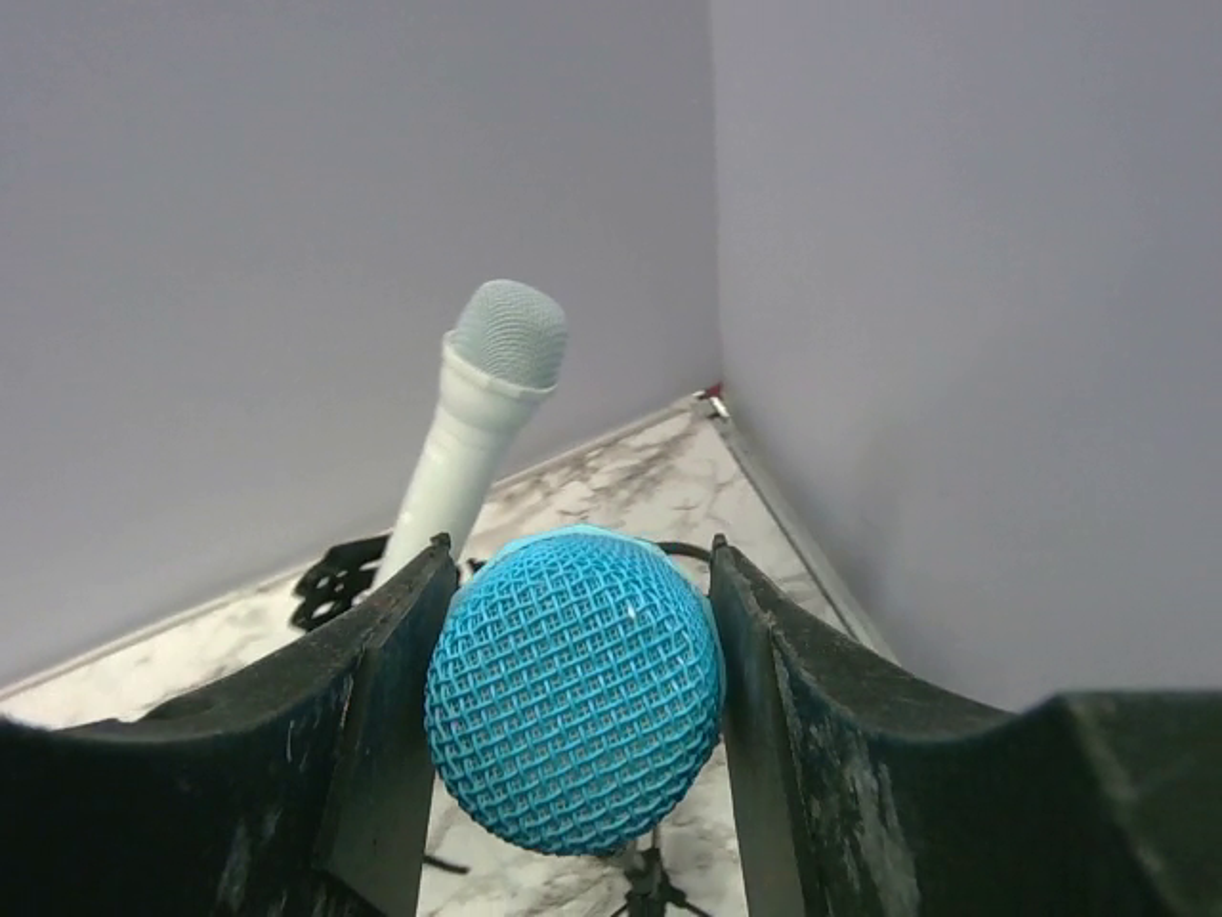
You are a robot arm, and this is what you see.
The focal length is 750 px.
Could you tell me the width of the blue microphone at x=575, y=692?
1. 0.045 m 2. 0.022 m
1
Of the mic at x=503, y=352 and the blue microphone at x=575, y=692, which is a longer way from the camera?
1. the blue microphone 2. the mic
2
